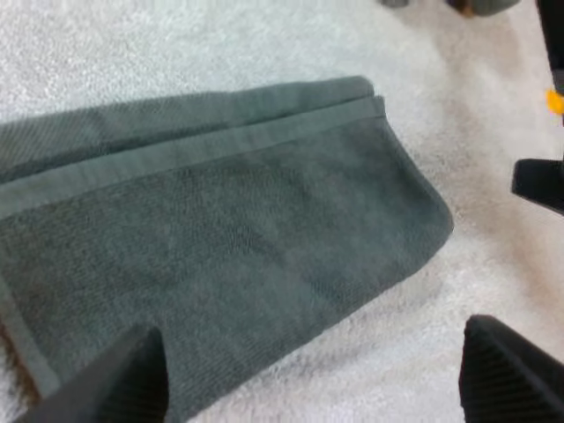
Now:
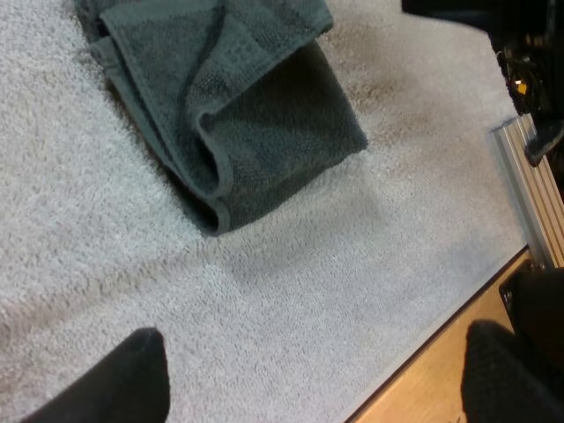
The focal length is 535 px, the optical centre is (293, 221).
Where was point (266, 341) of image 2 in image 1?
out of view
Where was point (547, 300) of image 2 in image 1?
out of view
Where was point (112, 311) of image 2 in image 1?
out of view
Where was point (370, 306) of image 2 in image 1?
out of view
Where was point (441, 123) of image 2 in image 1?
[541, 301]
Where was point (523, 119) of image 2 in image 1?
out of view
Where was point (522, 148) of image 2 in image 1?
out of view
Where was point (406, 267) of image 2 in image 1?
out of view
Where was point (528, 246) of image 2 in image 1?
out of view
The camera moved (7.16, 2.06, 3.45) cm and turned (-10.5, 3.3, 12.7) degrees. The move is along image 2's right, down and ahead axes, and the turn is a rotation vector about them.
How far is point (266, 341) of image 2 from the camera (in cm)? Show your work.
Same point in image 1: out of view, so can't triangulate
Depth by eye ≈ 31.7 cm
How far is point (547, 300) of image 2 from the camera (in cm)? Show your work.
Same point in image 1: out of view, so can't triangulate
Depth by eye ≈ 48.6 cm
